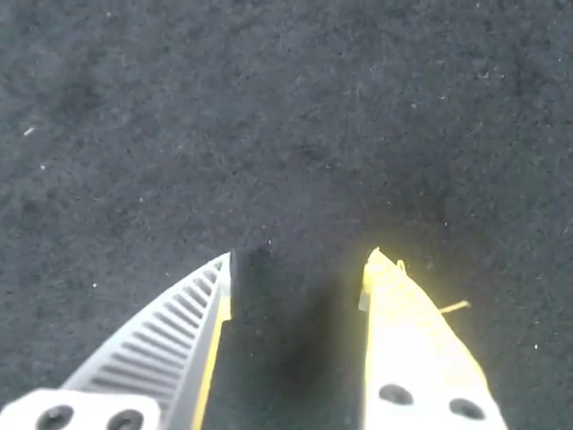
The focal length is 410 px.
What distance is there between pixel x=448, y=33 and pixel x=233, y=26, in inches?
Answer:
About 2.7 in.
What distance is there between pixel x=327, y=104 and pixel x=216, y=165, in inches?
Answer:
About 1.6 in.
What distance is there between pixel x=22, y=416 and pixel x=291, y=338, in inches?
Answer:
About 3.5 in.
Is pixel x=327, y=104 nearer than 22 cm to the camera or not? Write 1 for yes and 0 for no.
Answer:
1
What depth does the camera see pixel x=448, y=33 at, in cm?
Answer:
The depth is 13.3 cm.
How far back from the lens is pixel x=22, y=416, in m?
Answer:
Close to 0.065 m.
